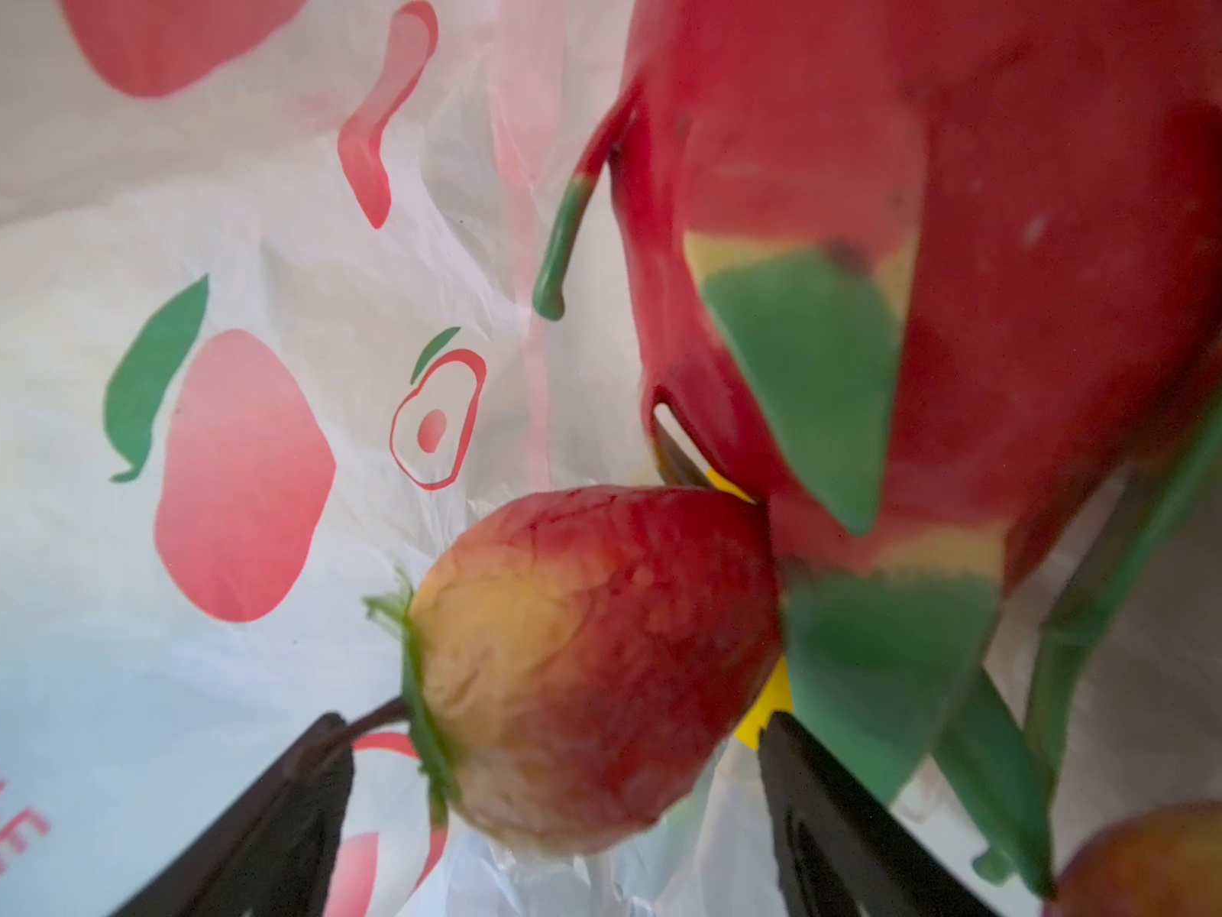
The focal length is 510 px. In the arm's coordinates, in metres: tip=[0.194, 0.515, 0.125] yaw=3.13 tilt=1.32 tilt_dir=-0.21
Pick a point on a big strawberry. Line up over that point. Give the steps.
Big strawberry: at (586, 622)
Going straight down, the gripper lands at: (546, 740)
Offset right in the picture ≈ 0.005 m
Offset up in the picture ≈ 0.025 m
Picture right, in the arm's axes = (cos(yaw), sin(yaw)) = (cos(3.13), sin(3.13)) = (-1.000, 0.012)
Picture up, in the arm's axes = (-sin(yaw), cos(yaw)) = (-0.012, -1.000)
Move = offset right * picture right + offset up * picture up = 0.005 * (-1.000, 0.012) + 0.025 * (-0.012, -1.000) = (-0.005, -0.025) m
New position = tip + move = (0.194, 0.515) + (-0.005, -0.025) = (0.189, 0.490) m
Distance to move = sqrt((-0.005)^2 + (-0.025)^2) = 0.025 m
Lined up to begin with (within 0.02 m)? 0.025 >= 0.02, so no
